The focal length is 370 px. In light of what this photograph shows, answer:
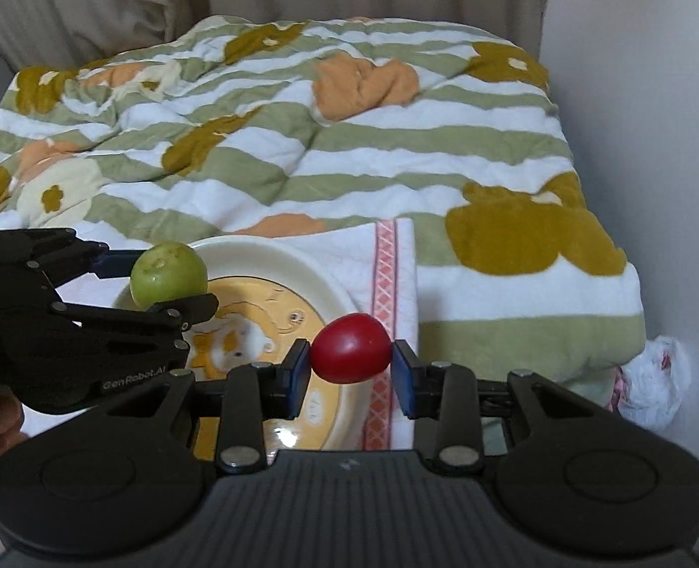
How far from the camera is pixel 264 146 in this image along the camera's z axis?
586 millimetres

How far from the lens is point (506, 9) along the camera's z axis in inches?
35.48

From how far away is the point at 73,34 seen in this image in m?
0.865

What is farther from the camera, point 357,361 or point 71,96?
point 71,96

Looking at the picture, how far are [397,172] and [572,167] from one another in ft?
0.968

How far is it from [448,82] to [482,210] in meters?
0.419

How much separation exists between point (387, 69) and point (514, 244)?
506mm

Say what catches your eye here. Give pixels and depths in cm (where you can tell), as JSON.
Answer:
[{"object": "red oval fruit", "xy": [351, 348], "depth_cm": 13.5}, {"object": "green fruit", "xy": [168, 275], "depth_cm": 20.0}, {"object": "rumpled green-and-white striped quilt", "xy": [293, 153], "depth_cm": 61.4}, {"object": "crumpled plastic bag", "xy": [653, 383], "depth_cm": 43.0}, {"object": "pink patterned band", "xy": [386, 263]}]

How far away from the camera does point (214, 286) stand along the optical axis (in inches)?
10.60

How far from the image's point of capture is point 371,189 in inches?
21.27

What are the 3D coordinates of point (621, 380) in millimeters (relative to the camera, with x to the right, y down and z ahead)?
(443, 166, 475)

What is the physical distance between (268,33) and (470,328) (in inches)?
39.27

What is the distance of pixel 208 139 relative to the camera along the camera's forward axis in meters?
0.628

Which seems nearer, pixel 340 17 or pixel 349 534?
pixel 349 534

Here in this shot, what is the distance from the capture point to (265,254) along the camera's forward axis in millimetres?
259

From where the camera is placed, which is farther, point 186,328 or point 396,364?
point 186,328

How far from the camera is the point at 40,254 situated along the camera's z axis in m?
0.159

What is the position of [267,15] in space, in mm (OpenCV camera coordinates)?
(-286, -921, 1022)
